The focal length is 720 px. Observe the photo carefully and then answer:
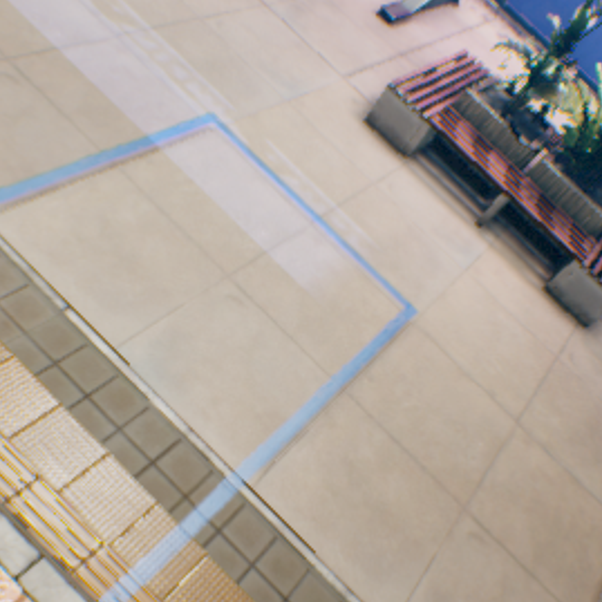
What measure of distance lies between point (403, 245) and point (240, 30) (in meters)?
3.67

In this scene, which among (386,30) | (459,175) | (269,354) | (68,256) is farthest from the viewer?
(386,30)

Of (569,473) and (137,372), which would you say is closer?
(137,372)

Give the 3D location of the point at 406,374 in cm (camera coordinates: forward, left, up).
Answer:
(707, -102, -76)

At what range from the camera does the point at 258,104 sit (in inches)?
347

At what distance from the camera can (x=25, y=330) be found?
5.31 meters

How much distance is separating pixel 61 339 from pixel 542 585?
463 cm

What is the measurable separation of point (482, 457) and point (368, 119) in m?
4.91

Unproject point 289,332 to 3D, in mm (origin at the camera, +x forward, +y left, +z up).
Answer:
(6640, 116, -316)

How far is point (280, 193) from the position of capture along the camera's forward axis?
7.92 meters

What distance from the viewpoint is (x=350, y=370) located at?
6718mm

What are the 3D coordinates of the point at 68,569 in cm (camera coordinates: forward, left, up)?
(432, 148, -171)

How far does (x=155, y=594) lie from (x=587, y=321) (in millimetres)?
6783

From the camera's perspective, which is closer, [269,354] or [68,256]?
[68,256]

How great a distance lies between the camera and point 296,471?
567cm

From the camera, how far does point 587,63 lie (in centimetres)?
1461

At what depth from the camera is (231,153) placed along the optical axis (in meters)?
7.94

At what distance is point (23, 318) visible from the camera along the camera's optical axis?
5357mm

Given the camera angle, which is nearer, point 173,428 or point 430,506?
point 173,428

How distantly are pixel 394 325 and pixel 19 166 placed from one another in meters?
3.88

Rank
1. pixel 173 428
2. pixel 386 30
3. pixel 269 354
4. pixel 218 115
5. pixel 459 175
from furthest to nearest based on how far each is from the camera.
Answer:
pixel 386 30
pixel 459 175
pixel 218 115
pixel 269 354
pixel 173 428

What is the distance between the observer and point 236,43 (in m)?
9.44

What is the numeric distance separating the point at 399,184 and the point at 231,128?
90.9 inches
